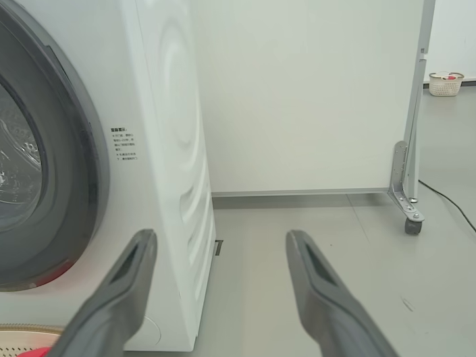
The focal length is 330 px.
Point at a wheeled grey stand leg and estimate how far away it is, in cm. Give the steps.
Location: (399, 161)
Edge pixels: (394, 150), (412, 234)
Size in pixels = √((412 - 394)² + (234 - 150)²) = 86 px
Physical size ≈ 23.9 cm
Distance = focal length · physical size / size in pixels = 330 · 23.9 / 86 = 91.7 cm
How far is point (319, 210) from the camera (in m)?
1.071
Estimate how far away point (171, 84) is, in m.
0.524
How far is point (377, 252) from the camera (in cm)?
85.1
